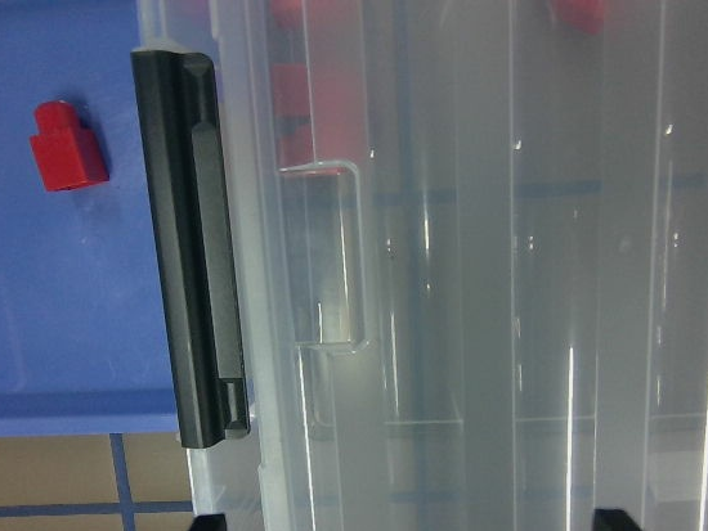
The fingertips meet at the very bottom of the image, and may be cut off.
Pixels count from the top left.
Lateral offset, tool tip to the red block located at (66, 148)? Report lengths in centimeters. 21.3 left
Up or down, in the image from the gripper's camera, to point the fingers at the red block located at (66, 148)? up
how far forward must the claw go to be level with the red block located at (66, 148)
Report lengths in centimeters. 25.9
